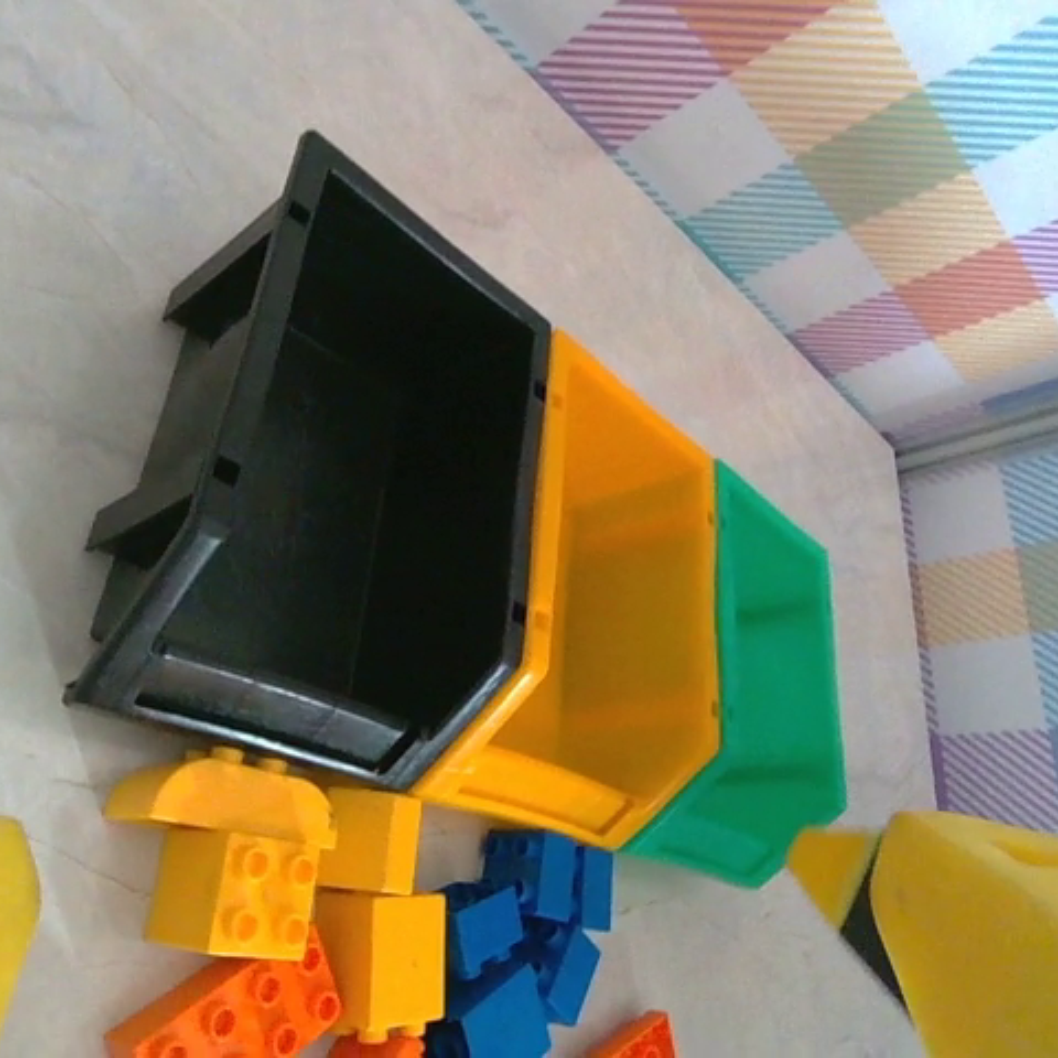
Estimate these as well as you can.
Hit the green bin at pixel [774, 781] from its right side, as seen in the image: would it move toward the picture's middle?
yes

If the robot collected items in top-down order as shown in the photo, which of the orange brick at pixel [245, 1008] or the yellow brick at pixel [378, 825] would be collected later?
the orange brick

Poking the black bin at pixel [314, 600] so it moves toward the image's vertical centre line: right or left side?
left

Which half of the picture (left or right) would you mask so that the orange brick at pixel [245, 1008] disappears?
left

